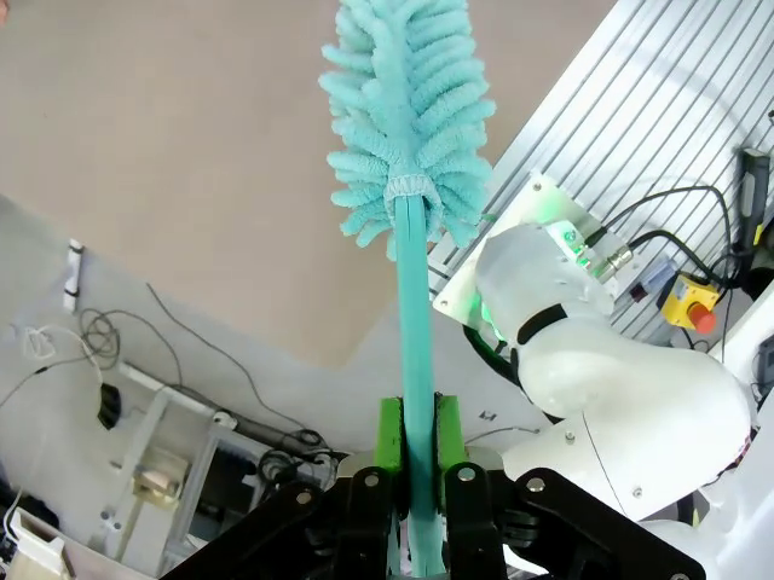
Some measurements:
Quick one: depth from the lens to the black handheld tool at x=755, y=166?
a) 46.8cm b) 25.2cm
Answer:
a) 46.8cm
